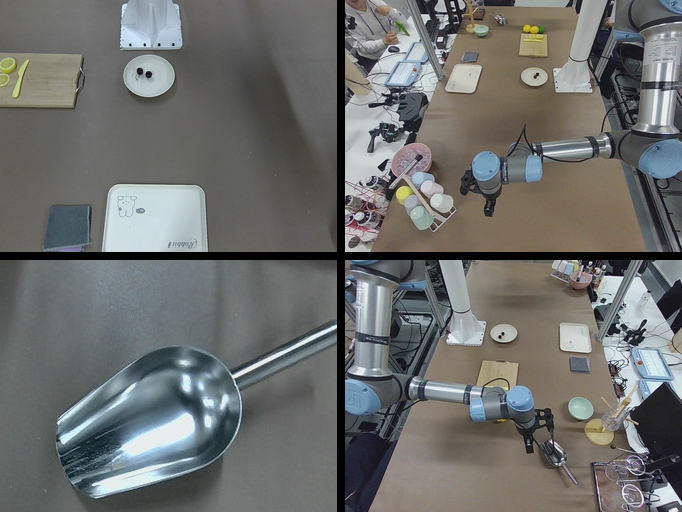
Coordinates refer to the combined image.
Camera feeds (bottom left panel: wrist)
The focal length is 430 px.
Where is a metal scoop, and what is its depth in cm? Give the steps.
Position in the image: (152, 427)
Endpoints: (185, 347), (221, 455)
Apparent size = √((221 - 185)² + (455 - 347)²) = 114 px
Actual size ≈ 8.8 cm
Distance = focal length × actual size / apparent size = 430 × 8.8 / 114 = 33.2 cm
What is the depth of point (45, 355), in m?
0.366
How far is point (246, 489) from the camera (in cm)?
36.3
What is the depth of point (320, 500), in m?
0.367
